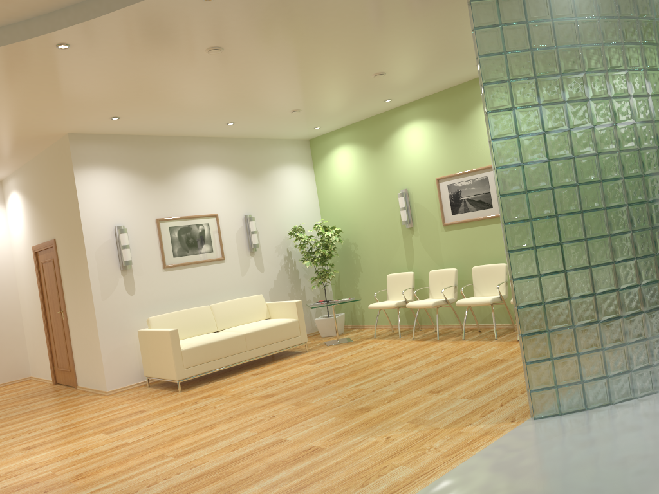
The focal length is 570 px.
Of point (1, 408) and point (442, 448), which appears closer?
point (442, 448)

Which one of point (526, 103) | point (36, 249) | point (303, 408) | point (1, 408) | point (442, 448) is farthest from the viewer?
point (36, 249)

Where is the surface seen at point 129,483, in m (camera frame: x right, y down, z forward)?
(-1.40, 1.66, 4.00)

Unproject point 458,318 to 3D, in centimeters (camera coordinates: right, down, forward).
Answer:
(175, 97, 775)

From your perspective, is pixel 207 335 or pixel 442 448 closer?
pixel 442 448

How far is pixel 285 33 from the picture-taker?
5.03 meters

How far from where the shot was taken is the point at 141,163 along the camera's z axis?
7835 mm

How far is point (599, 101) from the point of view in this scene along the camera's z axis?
13.7 ft

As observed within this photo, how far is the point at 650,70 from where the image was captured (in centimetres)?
437

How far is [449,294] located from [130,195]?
4.54 metres

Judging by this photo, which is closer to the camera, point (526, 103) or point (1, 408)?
point (526, 103)

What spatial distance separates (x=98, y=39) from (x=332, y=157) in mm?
5430

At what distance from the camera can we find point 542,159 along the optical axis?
406 cm

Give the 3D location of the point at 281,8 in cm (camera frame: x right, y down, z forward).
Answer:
(-38, -189, 452)

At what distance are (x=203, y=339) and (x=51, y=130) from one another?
10.4 feet

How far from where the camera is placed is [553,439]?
362 cm

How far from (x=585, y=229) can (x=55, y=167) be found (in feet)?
21.7

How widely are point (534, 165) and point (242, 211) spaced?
220 inches

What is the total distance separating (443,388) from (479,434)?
1.26 m

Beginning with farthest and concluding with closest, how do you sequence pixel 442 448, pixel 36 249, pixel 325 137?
pixel 325 137
pixel 36 249
pixel 442 448

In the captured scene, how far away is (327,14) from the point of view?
477 centimetres

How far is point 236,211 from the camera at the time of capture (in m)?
8.81

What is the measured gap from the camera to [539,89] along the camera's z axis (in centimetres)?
406
